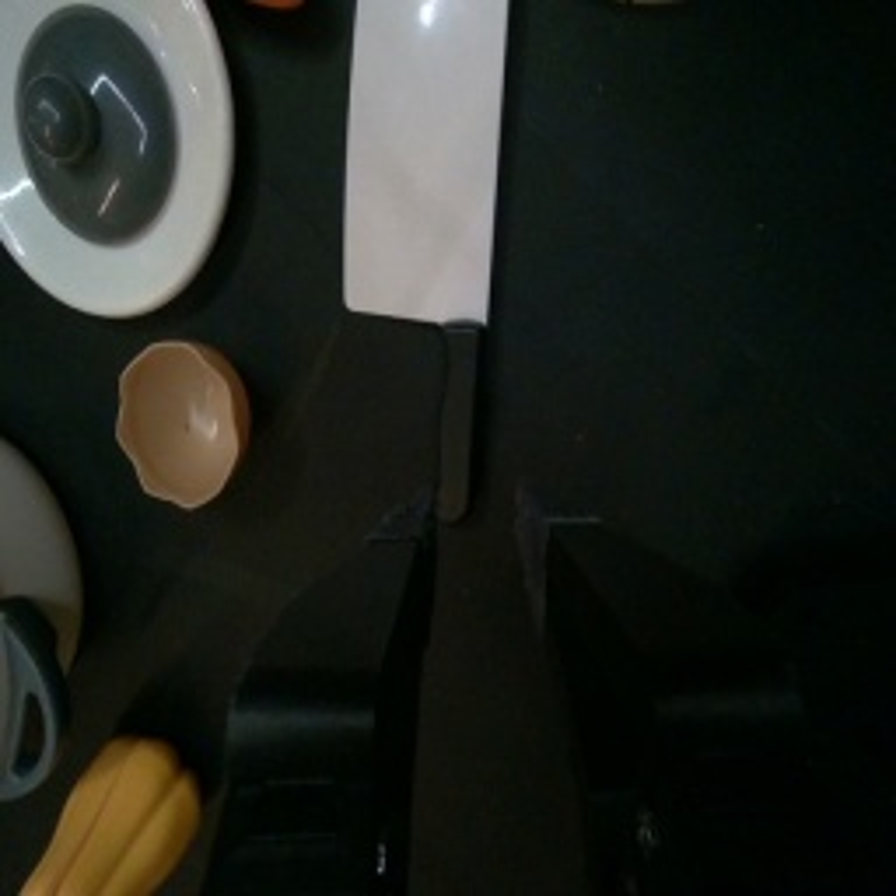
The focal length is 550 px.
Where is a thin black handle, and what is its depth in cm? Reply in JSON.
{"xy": [449, 407], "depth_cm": 20.3}
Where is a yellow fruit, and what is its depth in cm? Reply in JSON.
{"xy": [106, 827], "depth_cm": 21.1}
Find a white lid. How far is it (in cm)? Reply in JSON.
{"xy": [106, 127], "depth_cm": 18.4}
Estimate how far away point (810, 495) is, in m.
0.193
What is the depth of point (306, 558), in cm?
22.2
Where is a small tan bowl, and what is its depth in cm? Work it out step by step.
Position in the image: (176, 414)
Edges: (117, 425), (250, 425)
Size in the image = 250 - 117 = 133 px
True size ≈ 4.5 cm
Distance from the camera = focal length × true size / size in the image = 550 × 4.5 / 133 = 18.6 cm
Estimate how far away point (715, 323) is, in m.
0.188
